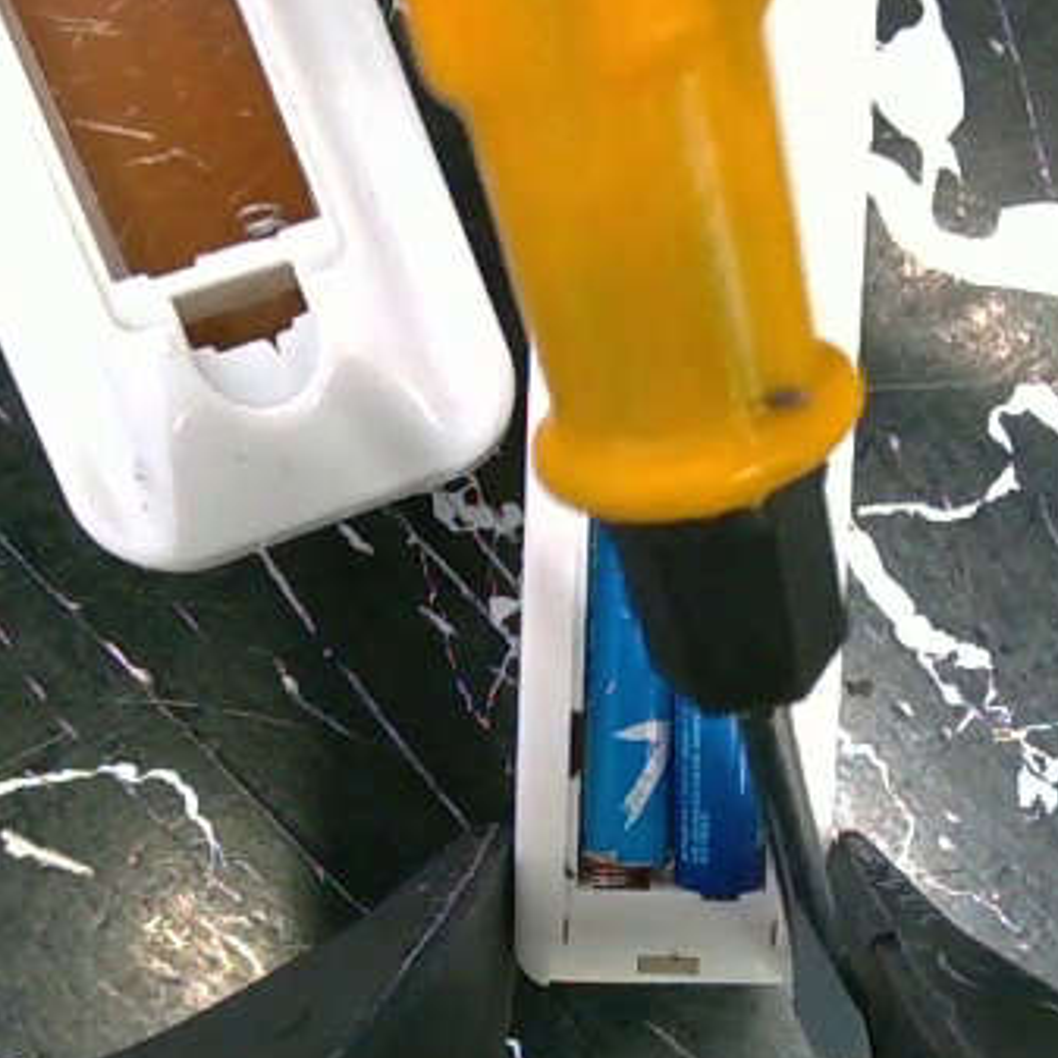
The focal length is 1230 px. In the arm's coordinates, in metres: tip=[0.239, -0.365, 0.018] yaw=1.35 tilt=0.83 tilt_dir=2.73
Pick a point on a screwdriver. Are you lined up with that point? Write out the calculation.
Screwdriver: at (629, 193)
Going straight down, the gripper lands at: (663, 864)
Offset right in the image ~ -0.019 m
Offset up in the image ~ 0.048 m
Image right, in the arm's axes = (cos(yaw), sin(yaw)) = (cos(1.35), sin(1.35)) = (0.219, 0.976)
Image up, in the arm's axes = (-sin(yaw), cos(yaw)) = (-0.976, 0.219)
Move = offset right * image right + offset up * image up = -0.019 * (0.219, 0.976) + 0.048 * (-0.976, 0.219) = (-0.051, -0.008) m
New position = tip + move = (0.239, -0.365) + (-0.051, -0.008) = (0.188, -0.373) m
Distance to move = sqrt((-0.051)**2 + (-0.008)**2) = 0.052 m
Lined up (within 0.02 m)? 0.052 >= 0.02, so no
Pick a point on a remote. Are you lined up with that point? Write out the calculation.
Remote: at (620, 946)
Going straight down, the gripper lands at: (663, 864)
Offset right in the image ~ -0.006 m
Offset up in the image ~ -0.008 m
Image right, in the arm's axes = (cos(yaw), sin(yaw)) = (cos(1.35), sin(1.35)) = (0.219, 0.976)
Image up, in the arm's axes = (-sin(yaw), cos(yaw)) = (-0.976, 0.219)
Move = offset right * image right + offset up * image up = -0.006 * (0.219, 0.976) + (-0.008) * (-0.976, 0.219) = (0.006, -0.008) m
New position = tip + move = (0.239, -0.365) + (0.006, -0.008) = (0.245, -0.373) m
Distance to move = sqrt(0.006**2 + (-0.008)**2) = 0.010 m
Lined up (within 0.02 m)? 0.010 < 0.02, so yes
